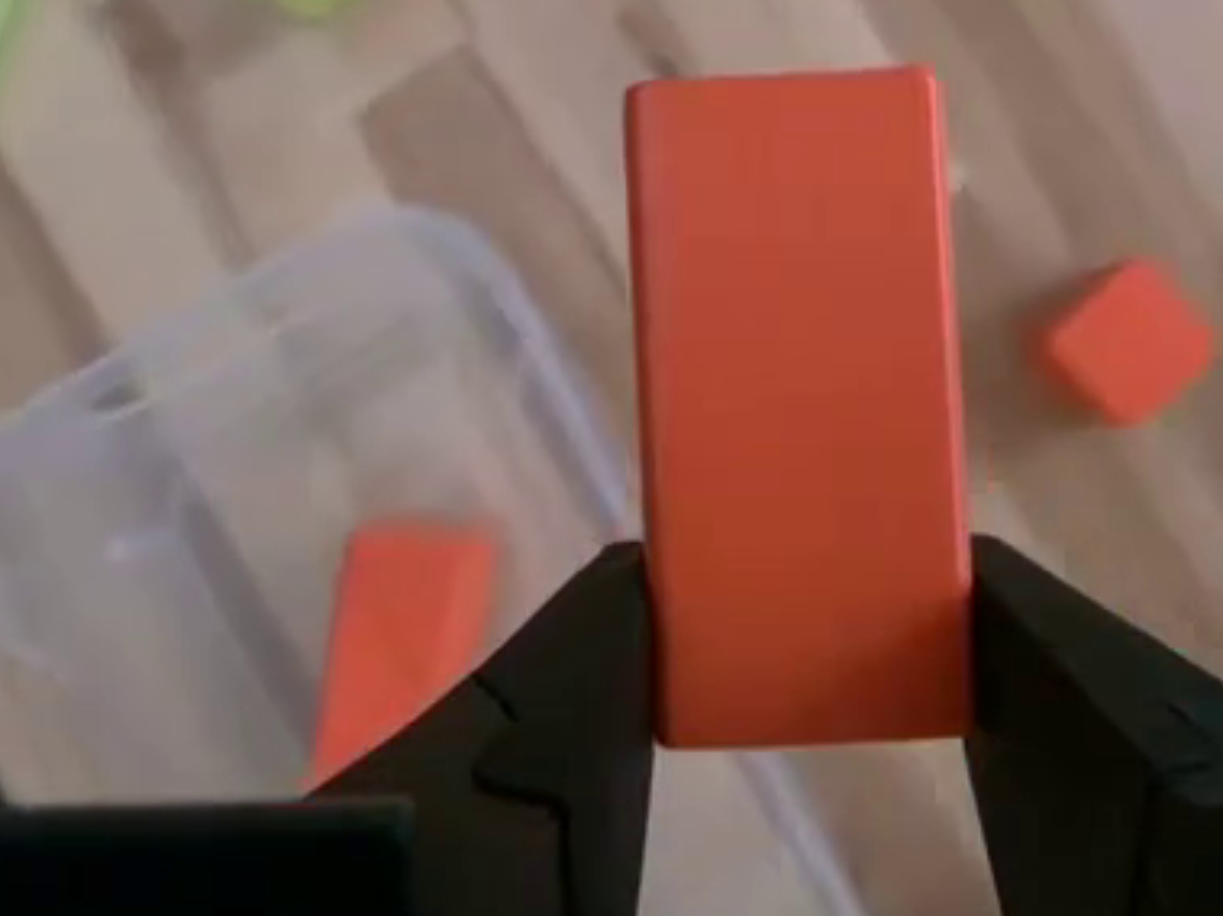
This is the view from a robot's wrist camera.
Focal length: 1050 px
Does the red-orange bar at [788, 188] miss out on being the less distant of it and the red-orange block at [1124, 349] from the lens?
No.
When painting this scene from back to front, would the red-orange block at [1124, 349] be painted after the red-orange bar at [788, 188]?
No.
In the camera view, does sliding the red-orange block at [1124, 349] toward the red-orange bar at [788, 188] mean moving it left or right?
Left.
Sweeping a sheet leftward across the whole view, which ends up covered first: the red-orange bar at [788, 188] or the red-orange block at [1124, 349]?
The red-orange block.
